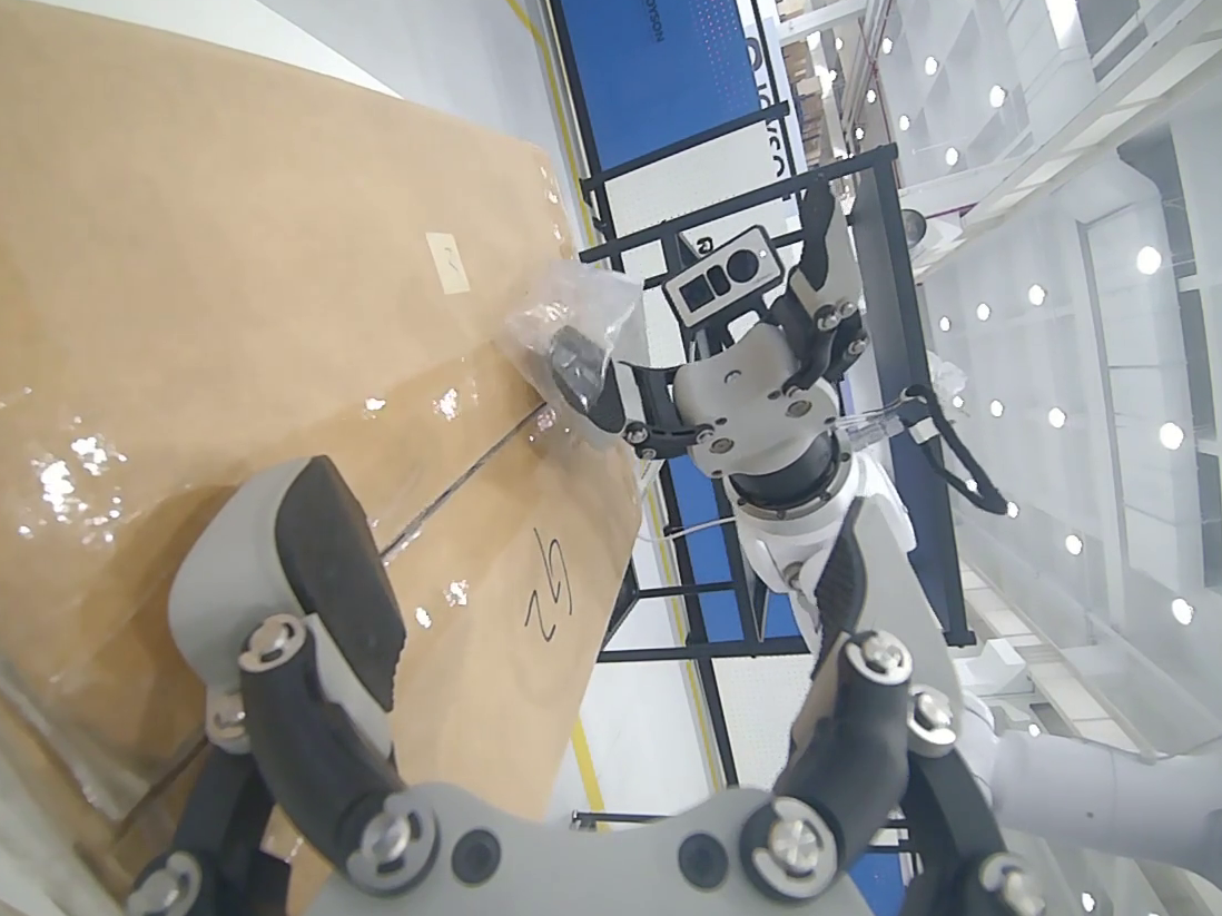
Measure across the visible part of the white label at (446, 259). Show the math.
Actual size ≈ 2.1 cm
Edge pixels: (438, 232), (457, 293)
Size in the image = √((457 − 438)² + (293 − 232)²) = 64 px
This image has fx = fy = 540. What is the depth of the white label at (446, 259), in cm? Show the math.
Depth = focal length × actual size / size in the image = 540 × 2.1 / 64 = 17.7 cm
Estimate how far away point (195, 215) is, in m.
0.099
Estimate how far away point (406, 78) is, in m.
1.562
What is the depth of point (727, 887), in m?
0.053
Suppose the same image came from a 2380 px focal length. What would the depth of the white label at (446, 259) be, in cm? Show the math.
Depth = focal length × actual size / size in the image = 2380 × 2.1 / 64 = 78.1 cm
